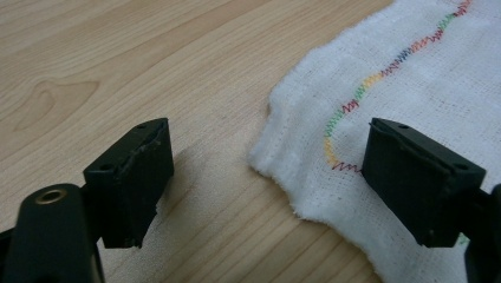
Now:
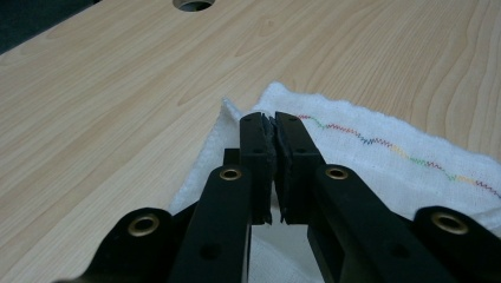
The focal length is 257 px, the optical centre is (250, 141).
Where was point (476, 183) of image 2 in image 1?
out of view
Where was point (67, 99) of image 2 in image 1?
out of view
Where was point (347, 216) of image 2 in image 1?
on the gripper
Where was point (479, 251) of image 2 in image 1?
on the gripper
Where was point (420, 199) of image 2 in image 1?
out of view
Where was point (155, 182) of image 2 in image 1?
[323, 20]
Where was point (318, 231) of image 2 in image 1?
on the gripper
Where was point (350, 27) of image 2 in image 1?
out of view
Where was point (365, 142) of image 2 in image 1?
out of view
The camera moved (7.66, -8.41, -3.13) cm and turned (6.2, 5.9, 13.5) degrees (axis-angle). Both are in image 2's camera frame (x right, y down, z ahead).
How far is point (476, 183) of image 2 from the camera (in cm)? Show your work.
In image 1: out of view, so can't triangulate
Depth ≈ 17.8 cm
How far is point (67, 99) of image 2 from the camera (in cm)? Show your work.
In image 1: out of view, so can't triangulate
Depth ≈ 21.7 cm
